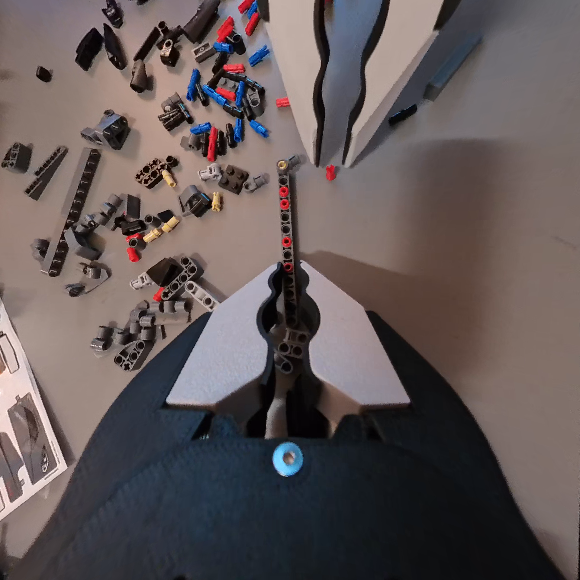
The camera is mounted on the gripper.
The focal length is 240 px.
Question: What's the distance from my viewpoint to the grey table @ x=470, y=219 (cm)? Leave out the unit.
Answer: 13.9

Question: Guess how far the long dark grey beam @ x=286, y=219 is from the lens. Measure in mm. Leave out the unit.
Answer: 158

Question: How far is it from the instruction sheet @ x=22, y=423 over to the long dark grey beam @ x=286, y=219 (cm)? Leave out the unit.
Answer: 23.5

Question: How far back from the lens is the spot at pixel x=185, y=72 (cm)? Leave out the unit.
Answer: 18.8

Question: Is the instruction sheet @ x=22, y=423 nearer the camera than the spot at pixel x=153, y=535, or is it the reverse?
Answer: spot at pixel x=153, y=535

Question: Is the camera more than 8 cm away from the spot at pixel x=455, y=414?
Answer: no

